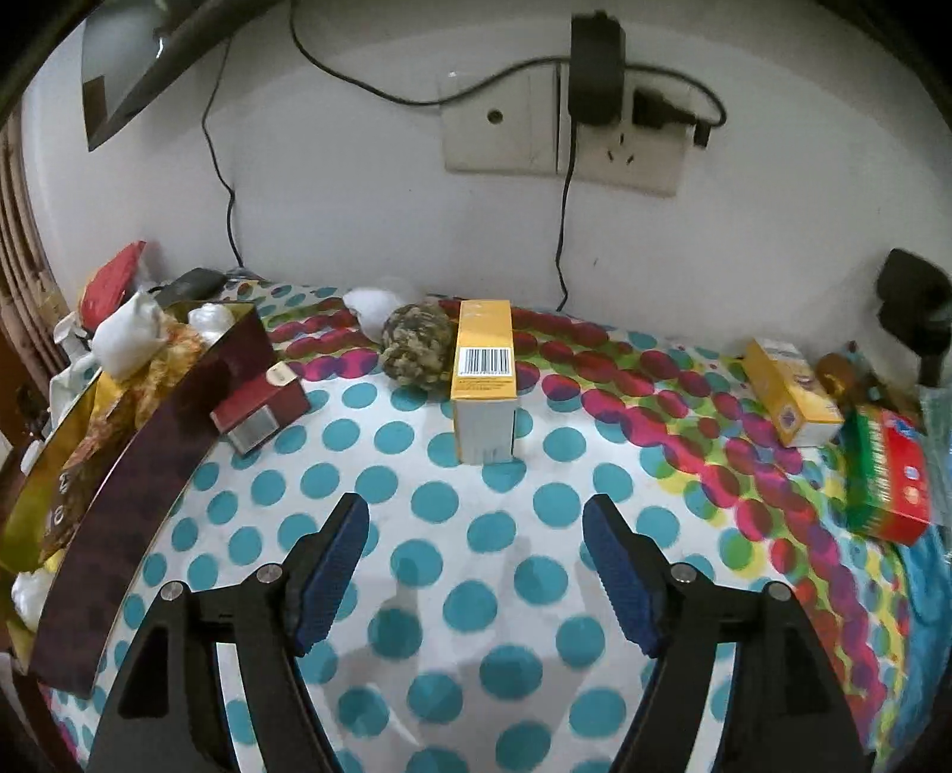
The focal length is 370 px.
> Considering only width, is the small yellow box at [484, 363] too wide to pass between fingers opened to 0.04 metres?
no
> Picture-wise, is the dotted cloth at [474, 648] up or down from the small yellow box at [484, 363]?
down
